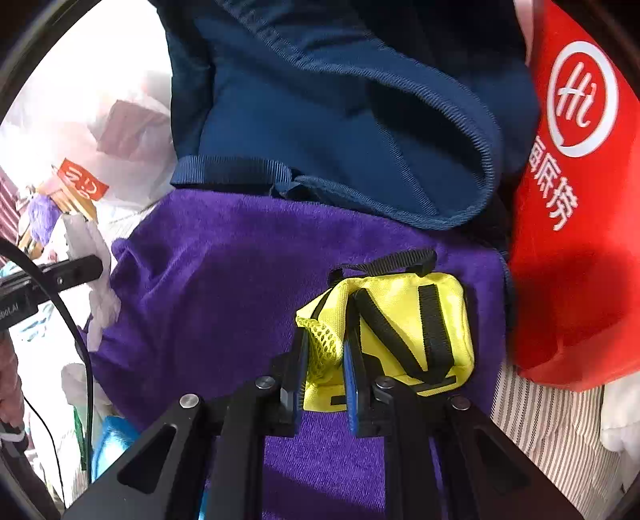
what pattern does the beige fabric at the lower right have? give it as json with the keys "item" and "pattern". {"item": "beige fabric", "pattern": "thin stripes"}
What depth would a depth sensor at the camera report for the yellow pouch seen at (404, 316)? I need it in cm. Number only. 13.0
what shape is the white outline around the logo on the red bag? the white outline is a circle.
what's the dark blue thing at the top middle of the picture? it looks like a dark blue fabric bag with a stitched edge and a strap.
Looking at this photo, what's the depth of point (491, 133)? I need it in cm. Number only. 8.3
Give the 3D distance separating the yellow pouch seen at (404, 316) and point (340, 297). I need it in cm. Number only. 3.8
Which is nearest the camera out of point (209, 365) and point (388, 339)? point (388, 339)
